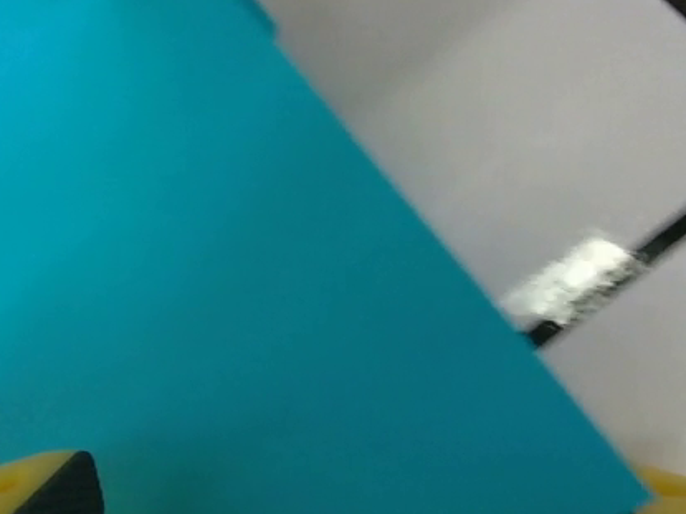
Question: Can you see if the paper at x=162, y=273 is left of the fingertips? Reply YES or NO.
Answer: YES

Question: Up-down offset from the TCP line to the paper, per the wrist camera in mm?
Answer: up 23

Question: What's the along-axis gap between the gripper tips and the paper in mm? Just the number.
Answer: 21

